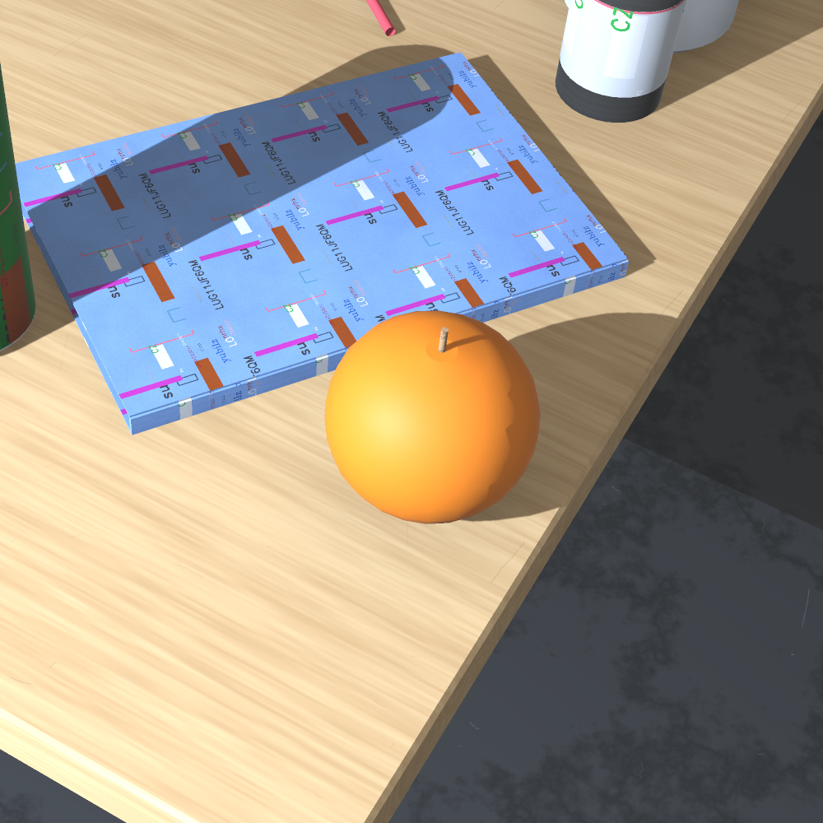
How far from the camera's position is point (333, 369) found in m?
0.62

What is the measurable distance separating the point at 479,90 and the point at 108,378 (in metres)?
0.24

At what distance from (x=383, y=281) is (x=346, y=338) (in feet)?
0.12

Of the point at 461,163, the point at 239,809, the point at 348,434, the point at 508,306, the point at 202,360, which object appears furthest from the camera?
the point at 461,163

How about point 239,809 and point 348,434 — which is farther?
point 348,434

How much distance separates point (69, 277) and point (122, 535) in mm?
123

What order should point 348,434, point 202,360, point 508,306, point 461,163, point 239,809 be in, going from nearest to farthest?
1. point 239,809
2. point 348,434
3. point 202,360
4. point 508,306
5. point 461,163

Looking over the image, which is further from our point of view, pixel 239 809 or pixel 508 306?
pixel 508 306

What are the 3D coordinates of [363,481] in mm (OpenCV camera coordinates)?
(-17, 24, 541)

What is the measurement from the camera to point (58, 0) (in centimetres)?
75.9

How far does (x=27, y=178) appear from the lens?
2.169ft

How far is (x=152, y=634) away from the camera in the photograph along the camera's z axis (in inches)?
21.02

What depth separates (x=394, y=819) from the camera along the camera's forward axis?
1.34 metres

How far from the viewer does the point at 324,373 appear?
617 millimetres

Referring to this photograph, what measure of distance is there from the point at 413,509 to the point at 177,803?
0.13 metres

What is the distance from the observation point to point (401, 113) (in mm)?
709

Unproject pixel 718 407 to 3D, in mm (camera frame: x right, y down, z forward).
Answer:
(332, -4, 1678)

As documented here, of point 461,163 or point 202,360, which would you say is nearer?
point 202,360

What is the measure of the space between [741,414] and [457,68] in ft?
3.32

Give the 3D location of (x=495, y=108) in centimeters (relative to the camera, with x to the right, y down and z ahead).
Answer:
(3.9, -14.0, 71.7)

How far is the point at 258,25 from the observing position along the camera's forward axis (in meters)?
0.76

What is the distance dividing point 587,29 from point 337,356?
0.21 meters

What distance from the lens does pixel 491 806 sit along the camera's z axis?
1356 millimetres
